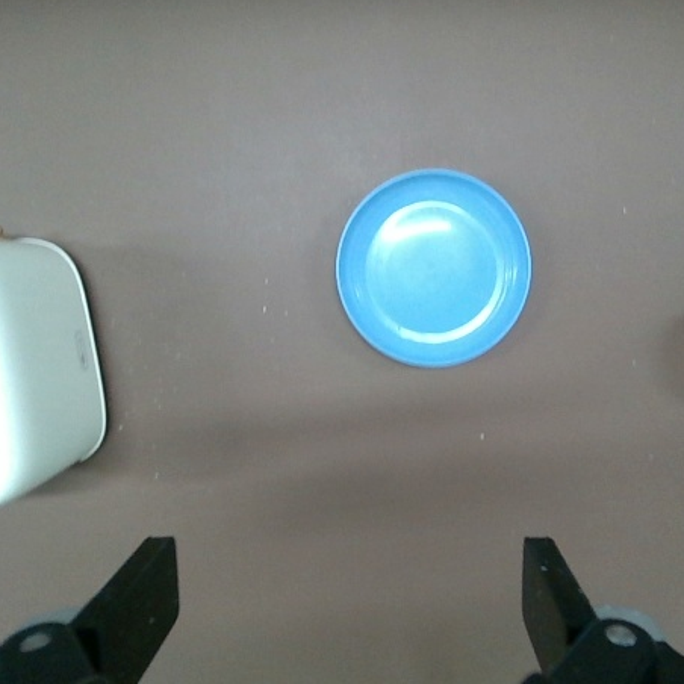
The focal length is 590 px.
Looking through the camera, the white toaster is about 45 centimeters away.
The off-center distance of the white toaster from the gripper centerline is 29 centimeters left.
